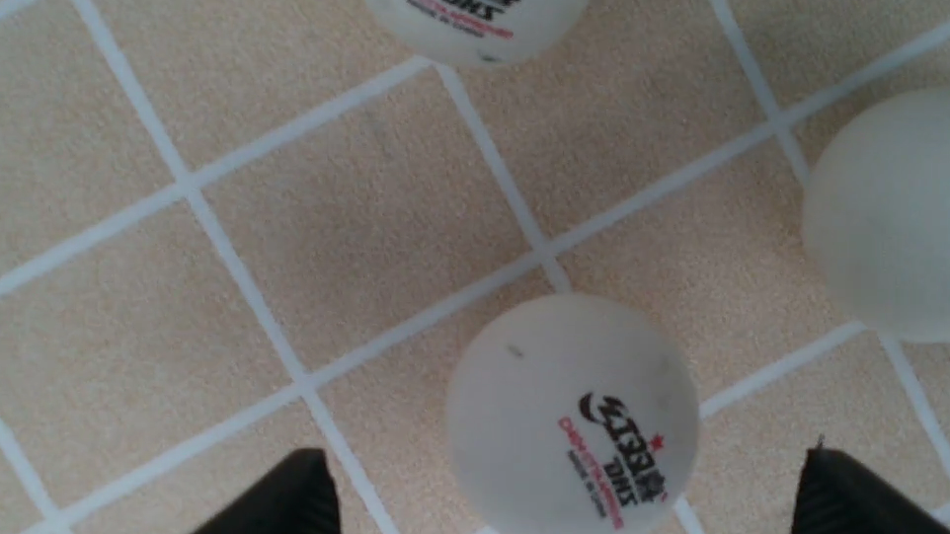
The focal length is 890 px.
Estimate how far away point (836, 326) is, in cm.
16.5
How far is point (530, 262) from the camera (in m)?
0.159
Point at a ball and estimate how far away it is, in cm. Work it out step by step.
Position in the image: (942, 198)
Edges: (941, 88), (941, 342)
Apparent span = 342 − 88 = 254 px
Physical span ≈ 3.9 cm
Depth = focal length × physical span / apparent span = 890 × 3.9 / 254 = 13.7 cm
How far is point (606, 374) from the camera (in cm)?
12.4
